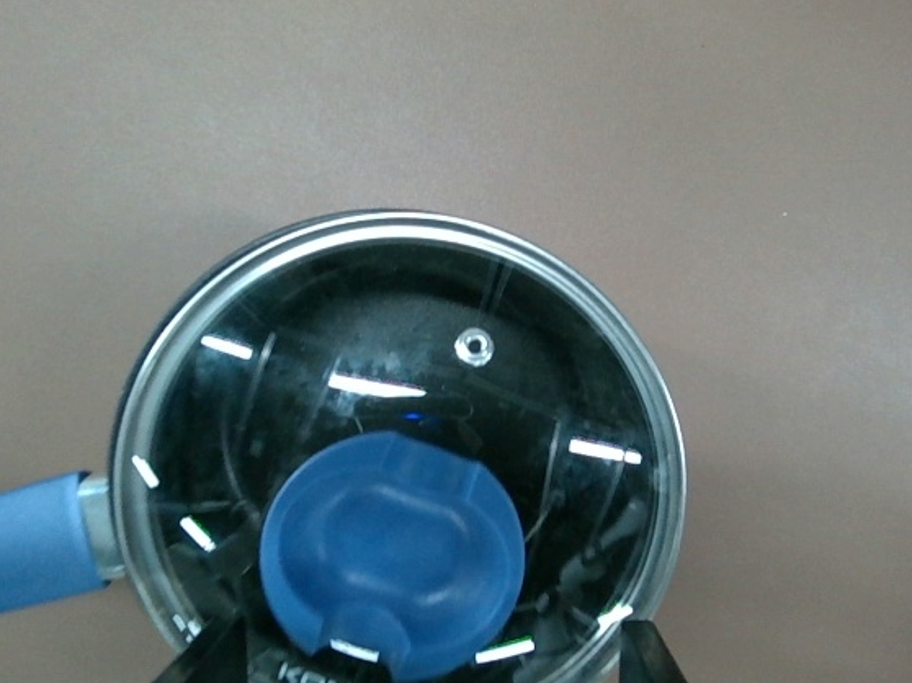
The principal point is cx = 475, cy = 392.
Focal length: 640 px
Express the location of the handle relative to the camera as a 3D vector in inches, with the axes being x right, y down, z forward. [-5.5, 1.8, 7.6]
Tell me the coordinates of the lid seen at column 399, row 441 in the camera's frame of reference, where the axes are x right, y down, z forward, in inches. [-0.7, 0.5, 5.9]
